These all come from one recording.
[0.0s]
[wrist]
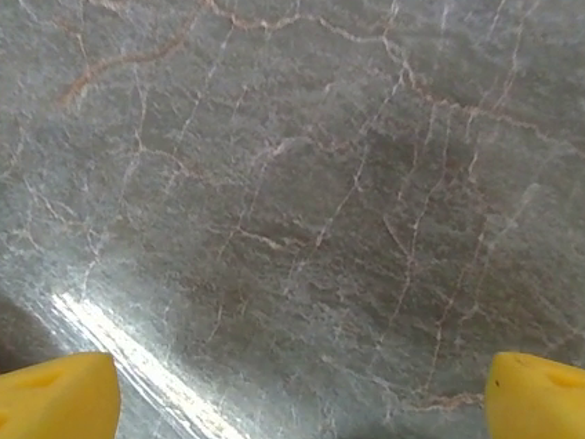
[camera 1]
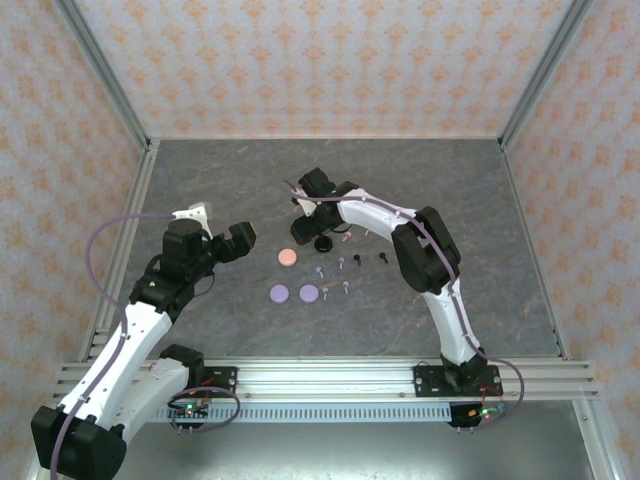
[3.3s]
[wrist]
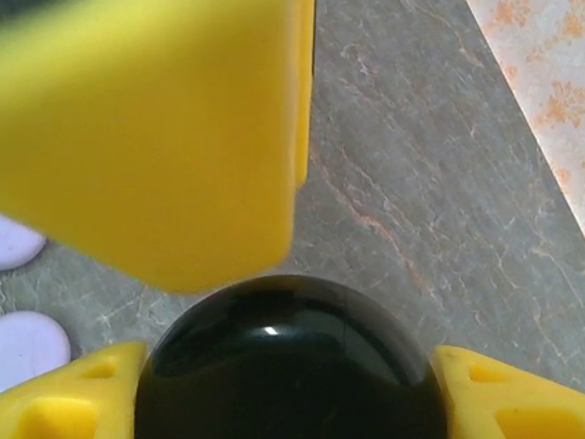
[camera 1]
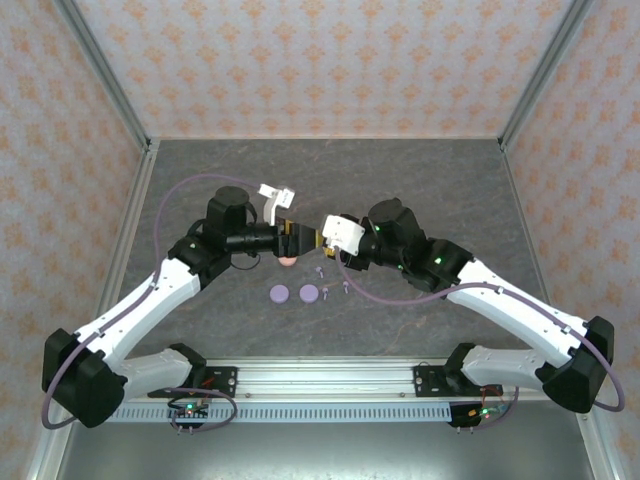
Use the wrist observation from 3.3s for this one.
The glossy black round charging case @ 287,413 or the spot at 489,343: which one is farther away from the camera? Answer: the spot at 489,343
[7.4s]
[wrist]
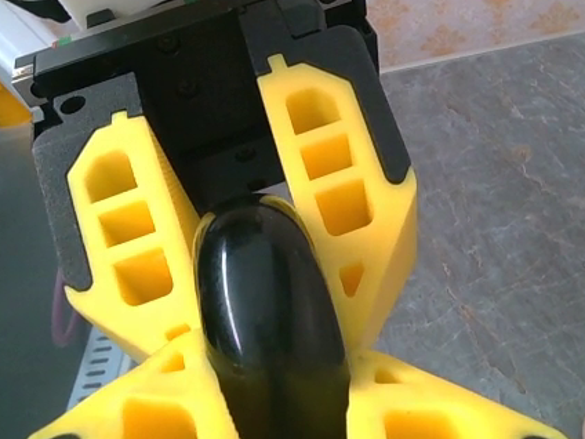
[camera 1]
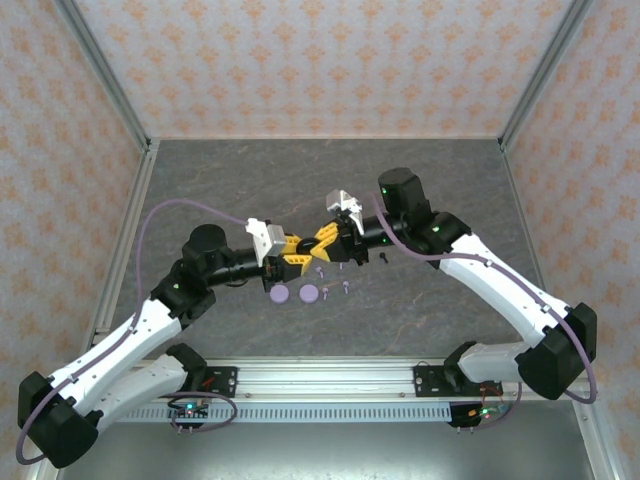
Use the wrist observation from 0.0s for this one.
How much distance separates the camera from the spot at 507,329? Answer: 0.106 m
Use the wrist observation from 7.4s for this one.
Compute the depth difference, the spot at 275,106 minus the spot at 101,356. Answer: -0.360 m
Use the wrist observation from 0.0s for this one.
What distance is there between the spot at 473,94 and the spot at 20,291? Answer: 0.107 m
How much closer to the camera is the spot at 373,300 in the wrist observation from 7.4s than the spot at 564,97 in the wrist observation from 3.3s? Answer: 0.497 m
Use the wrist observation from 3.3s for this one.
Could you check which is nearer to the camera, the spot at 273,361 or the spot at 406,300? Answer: the spot at 273,361
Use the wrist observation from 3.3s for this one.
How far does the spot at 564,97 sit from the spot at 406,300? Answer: 0.342 m
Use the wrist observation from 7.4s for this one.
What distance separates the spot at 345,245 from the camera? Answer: 0.107 m
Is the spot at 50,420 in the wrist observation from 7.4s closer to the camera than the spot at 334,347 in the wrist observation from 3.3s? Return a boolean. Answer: false
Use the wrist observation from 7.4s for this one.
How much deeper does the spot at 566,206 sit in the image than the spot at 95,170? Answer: 0.335 m
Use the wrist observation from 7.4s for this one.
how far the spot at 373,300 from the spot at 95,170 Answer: 0.065 m
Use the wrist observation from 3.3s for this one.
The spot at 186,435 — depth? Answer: 0.077 m
